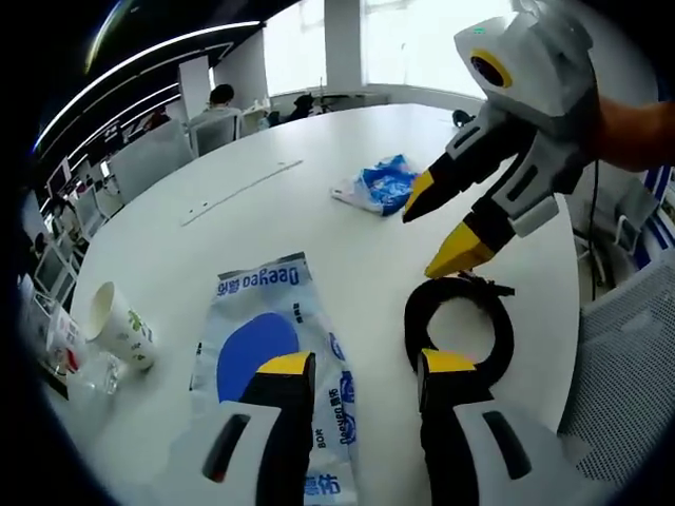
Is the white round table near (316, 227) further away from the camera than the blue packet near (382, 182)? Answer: no
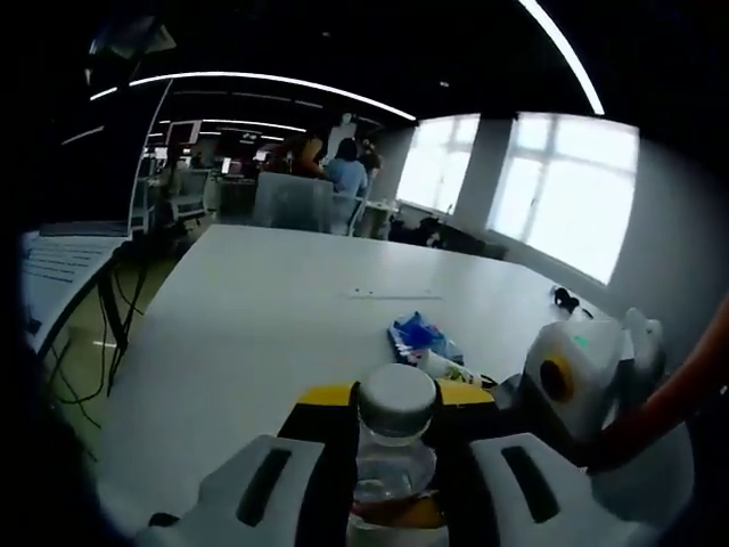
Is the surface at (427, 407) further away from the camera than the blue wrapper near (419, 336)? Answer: no
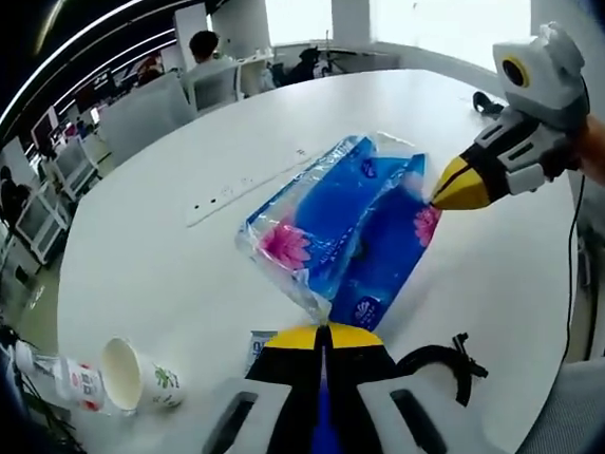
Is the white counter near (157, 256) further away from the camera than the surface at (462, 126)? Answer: no
